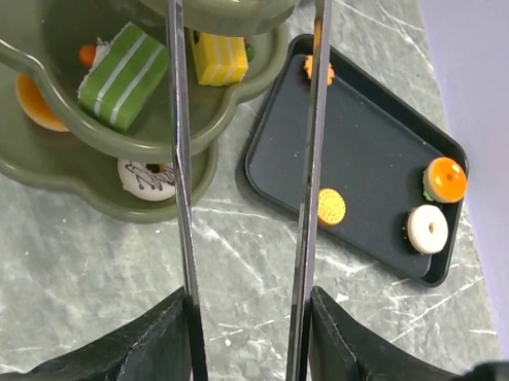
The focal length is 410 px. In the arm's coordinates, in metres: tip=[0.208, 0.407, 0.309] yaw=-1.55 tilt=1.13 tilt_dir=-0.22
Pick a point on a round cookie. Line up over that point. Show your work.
Round cookie: at (32, 102)
Where the gripper would land: (134, 314)
Offset right in the picture ≈ -0.105 m
Offset up in the picture ≈ 0.181 m
Picture right, in the arm's axes = (cos(yaw), sin(yaw)) = (cos(-1.55), sin(-1.55)) = (0.021, -1.000)
Picture up, in the arm's axes = (-sin(yaw), cos(yaw)) = (1.000, 0.021)
Move = offset right × picture right + offset up × picture up = -0.105 × (0.021, -1.000) + 0.181 × (1.000, 0.021) = (0.179, 0.109) m
New position = tip + move = (0.208, 0.407) + (0.179, 0.109) = (0.387, 0.516) m
Distance to move = √(0.179² + 0.109²) = 0.210 m
Already lined up (within 0.02 m)? 0.210 ≥ 0.02, so no
